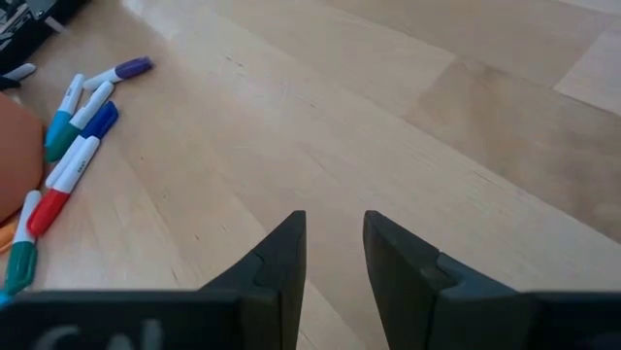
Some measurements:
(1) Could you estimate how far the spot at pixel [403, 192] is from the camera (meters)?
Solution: 0.151
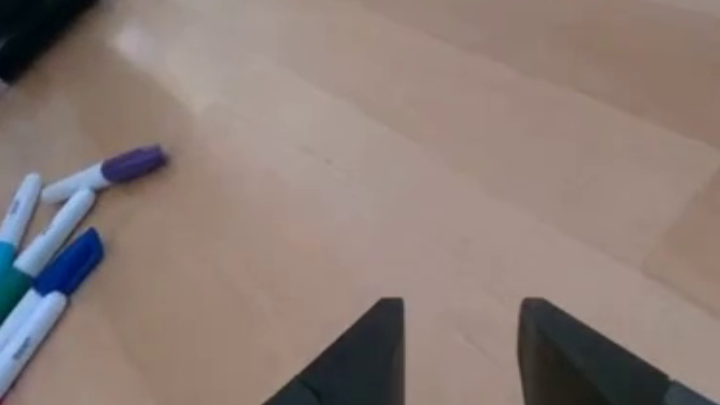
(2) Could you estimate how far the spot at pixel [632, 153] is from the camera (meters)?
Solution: 0.196
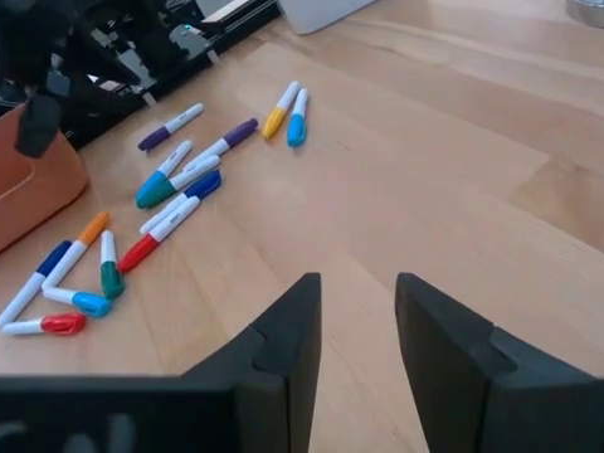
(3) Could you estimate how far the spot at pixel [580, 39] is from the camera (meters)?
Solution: 0.315
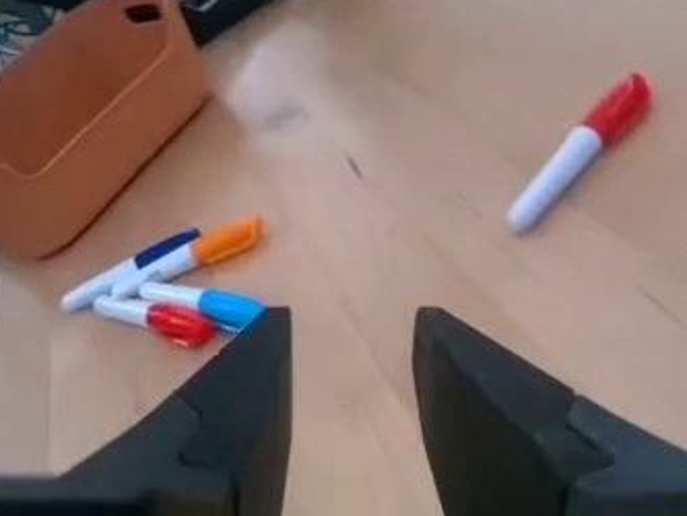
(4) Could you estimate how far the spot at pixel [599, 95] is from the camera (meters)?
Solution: 0.289
